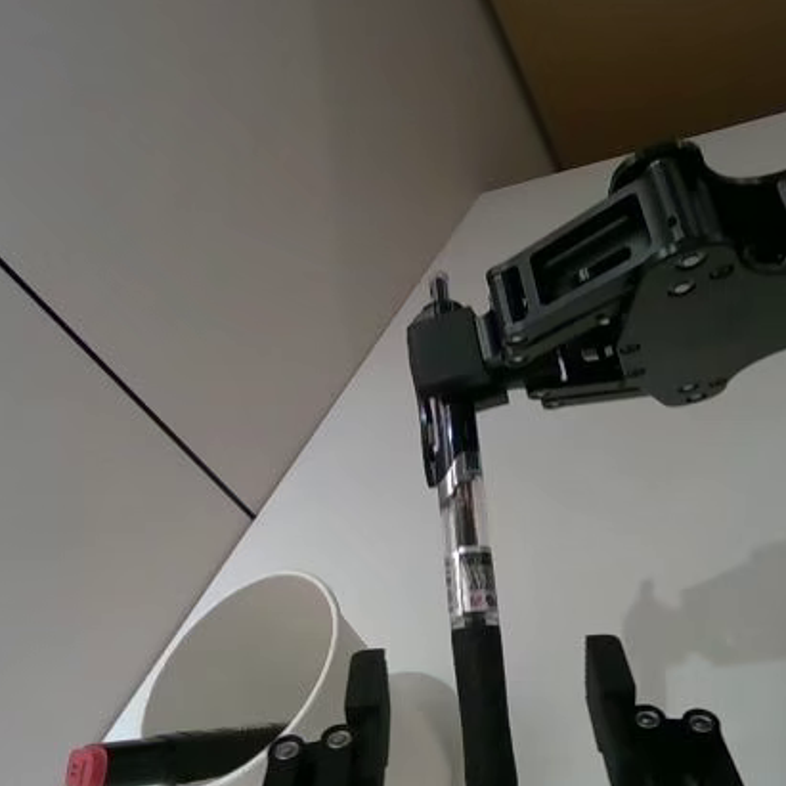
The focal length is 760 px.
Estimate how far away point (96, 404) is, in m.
0.466
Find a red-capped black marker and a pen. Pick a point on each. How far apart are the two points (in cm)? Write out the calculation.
Red-capped black marker: at (176, 758), depth ≈ 24.9 cm
Pen: at (459, 549), depth ≈ 18.3 cm
Offset across the image ≈ 12.4 cm
Depth offset = 24.9 - 18.3 = 6.6 cm
Straight-line distance = √(offset across the image² + depth offset²) = √(12.4² + 6.6²) = 14.0 cm
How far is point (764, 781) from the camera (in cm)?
27.2
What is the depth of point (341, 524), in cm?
49.5
